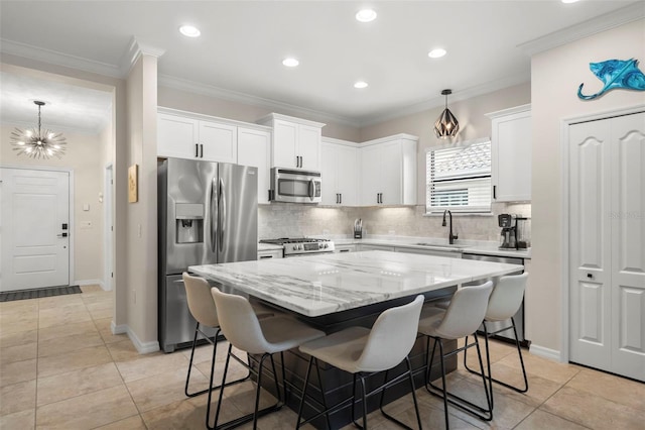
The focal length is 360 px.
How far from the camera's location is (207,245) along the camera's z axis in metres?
3.59

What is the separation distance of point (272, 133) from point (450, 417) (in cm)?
364

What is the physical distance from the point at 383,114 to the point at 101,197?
5.20m

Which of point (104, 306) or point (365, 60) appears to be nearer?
point (365, 60)

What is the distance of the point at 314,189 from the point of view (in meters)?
5.04

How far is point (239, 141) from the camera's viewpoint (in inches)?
175

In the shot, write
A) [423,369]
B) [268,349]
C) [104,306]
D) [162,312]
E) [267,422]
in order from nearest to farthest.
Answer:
[268,349]
[267,422]
[423,369]
[162,312]
[104,306]

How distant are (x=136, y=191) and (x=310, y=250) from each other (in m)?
2.12

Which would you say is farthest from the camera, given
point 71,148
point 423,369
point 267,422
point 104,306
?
point 71,148

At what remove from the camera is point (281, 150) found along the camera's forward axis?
4.75 metres

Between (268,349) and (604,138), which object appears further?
(604,138)

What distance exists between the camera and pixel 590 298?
3020 millimetres

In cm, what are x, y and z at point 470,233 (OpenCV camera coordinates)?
(188, 24, 462)

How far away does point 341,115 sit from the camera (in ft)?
19.0

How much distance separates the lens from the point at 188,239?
3.51 metres

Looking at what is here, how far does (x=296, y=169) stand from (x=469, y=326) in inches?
130

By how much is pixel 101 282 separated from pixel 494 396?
6.57m

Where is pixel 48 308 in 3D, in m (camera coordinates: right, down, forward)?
(-3.77, 1.28, 5.01)

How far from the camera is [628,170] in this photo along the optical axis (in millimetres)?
2820

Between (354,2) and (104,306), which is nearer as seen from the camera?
(354,2)

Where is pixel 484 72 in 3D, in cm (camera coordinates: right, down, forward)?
(178, -157, 401)

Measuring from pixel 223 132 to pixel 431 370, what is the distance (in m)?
3.32

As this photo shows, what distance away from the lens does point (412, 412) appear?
7.66 ft
